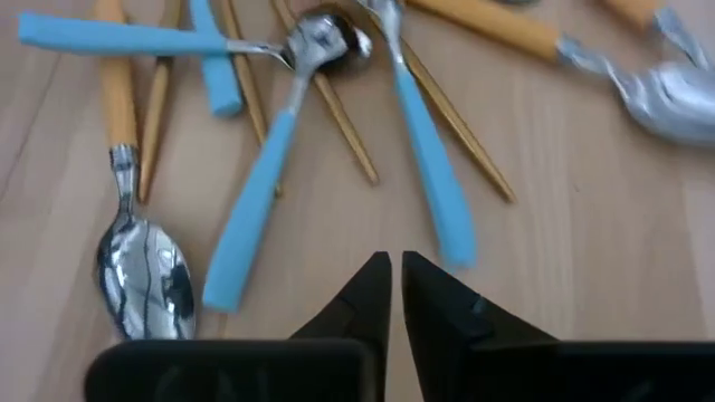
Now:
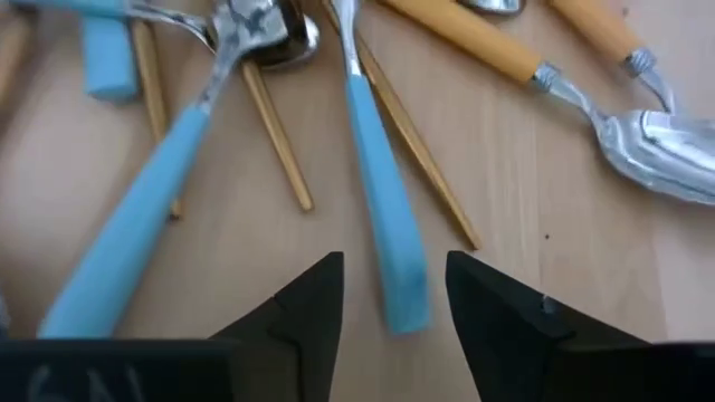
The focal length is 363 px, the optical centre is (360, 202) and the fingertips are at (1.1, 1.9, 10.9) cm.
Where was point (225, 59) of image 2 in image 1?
[301, 74]
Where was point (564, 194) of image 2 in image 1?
[592, 151]
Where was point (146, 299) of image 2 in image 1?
[267, 256]
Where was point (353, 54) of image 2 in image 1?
[399, 56]
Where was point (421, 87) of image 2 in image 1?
[458, 74]
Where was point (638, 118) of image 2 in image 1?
[657, 77]
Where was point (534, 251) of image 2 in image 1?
[565, 204]
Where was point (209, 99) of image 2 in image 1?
[293, 106]
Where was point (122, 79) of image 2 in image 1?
[232, 99]
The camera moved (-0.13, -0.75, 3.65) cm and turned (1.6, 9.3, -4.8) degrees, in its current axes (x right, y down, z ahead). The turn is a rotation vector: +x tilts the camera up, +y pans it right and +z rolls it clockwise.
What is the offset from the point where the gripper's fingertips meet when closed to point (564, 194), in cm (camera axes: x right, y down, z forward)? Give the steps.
Same point in image 1: (592, 151)
Lens distortion: small
Corrected for the turn = (592, 151) rotated by (-1.6, -9.3, 4.8) degrees = (518, 181)
Parallax in x = 518 − 564 = -46 px
Pixels from centre = 518 − 360 = 158 px
Depth = (focal length × move right − pixels from centre × move ahead) / parallax = (363 × (-0.13) − 158 × 3.65) / (-46) = (-47.19 − 576.7) / (-46) = -623.89 / (-46) = 13.6 cm
Right of the camera = (x − centre x) × depth / focal length = (564 − 360) × 13.6 / 363 = 7.6 cm
Down from the camera = (y − centre y) × depth / focal length = (194 − 202) × 13.6 / 363 = -0.3 cm
Offset = (right, down, depth) − fingertips = (7.6, -0.3, 13.6) − (1.1, 1.9, 10.9) = (6.5, -2.2, 2.7) cm
Between the fingers? no
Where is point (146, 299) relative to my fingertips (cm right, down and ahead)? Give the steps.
Same point in image 1: (267, 256)
Lens distortion: small
Corrected for the turn = (267, 256) rotated by (-1.6, -9.3, 4.8) degrees = (195, 259)
Parallax in x = 195 − 146 = 49 px
Pixels from centre = 195 − 360 = -165 px
Depth = (focal length × move right − pixels from centre × move ahead) / parallax = (363 × (-0.13) − (-165) × 3.65) / 49 = (-47.19 − (-602.25)) / 49 = 555.06 / 49 = 11.3 cm
Right of the camera = (x − centre x) × depth / focal length = (146 − 360) × 11.3 / 363 = -6.7 cm
Down from the camera = (y − centre y) × depth / focal length = (299 − 202) × 11.3 / 363 = 3.0 cm
Offset = (right, down, depth) − fingertips = (-6.7, 3.0, 11.3) − (1.1, 1.9, 10.9) = (-7.8, 1.1, 0.4) cm
Between the fingers? no
